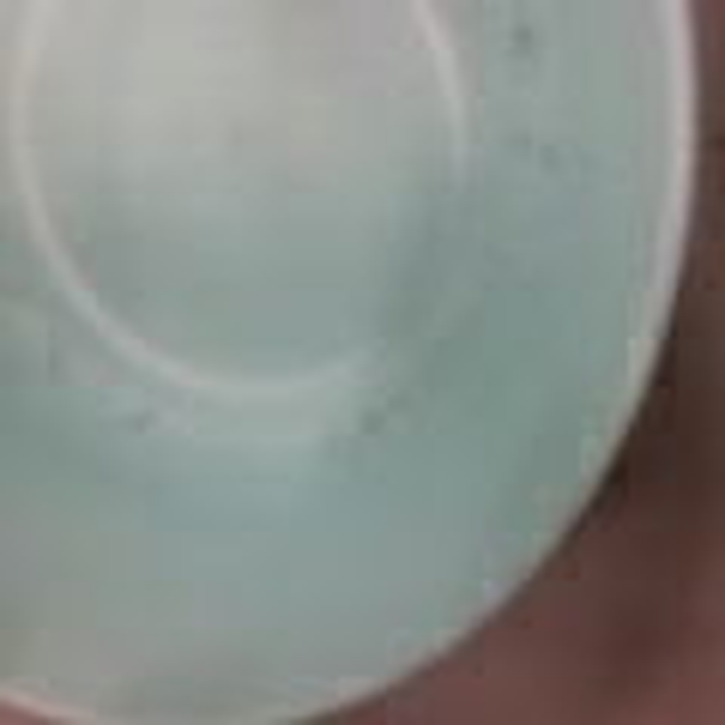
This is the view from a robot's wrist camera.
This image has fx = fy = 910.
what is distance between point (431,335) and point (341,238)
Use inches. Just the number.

0.8

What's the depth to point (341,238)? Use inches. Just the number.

5.3

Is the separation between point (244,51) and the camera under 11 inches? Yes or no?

yes

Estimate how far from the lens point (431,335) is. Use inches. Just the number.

5.1

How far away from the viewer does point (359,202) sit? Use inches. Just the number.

5.2

